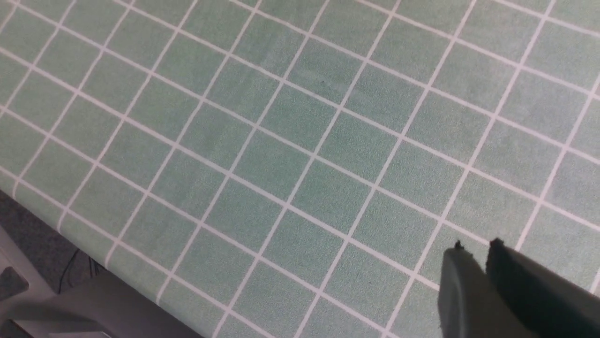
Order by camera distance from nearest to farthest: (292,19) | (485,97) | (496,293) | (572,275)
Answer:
(496,293)
(572,275)
(485,97)
(292,19)

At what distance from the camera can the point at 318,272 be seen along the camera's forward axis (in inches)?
11.52

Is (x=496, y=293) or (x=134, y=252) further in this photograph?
(x=134, y=252)

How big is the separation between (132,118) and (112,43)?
0.07m

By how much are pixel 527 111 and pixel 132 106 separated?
294 mm

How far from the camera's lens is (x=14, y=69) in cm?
36.7

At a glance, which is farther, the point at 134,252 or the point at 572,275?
the point at 134,252

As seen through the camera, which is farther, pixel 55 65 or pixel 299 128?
pixel 55 65

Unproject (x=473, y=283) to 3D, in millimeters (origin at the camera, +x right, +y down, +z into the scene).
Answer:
(35, 23, 92)

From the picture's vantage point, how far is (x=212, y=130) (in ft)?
1.07

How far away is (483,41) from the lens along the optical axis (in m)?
0.31

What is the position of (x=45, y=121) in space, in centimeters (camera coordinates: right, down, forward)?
(-21.8, -4.6, 35.2)

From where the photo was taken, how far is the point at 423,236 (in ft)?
0.94

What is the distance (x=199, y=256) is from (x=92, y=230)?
0.293ft

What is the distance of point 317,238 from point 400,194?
65 mm

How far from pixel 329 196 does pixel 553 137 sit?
0.15 meters

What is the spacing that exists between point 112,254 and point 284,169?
0.14 metres

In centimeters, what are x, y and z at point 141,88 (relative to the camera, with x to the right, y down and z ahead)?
(-13.5, -7.1, 34.3)

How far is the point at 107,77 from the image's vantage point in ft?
1.15

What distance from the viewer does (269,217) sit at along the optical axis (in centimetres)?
30.6

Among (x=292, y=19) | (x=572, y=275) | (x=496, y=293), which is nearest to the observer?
(x=496, y=293)

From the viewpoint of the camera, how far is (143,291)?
12.29 inches

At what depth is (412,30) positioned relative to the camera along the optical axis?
0.32 meters
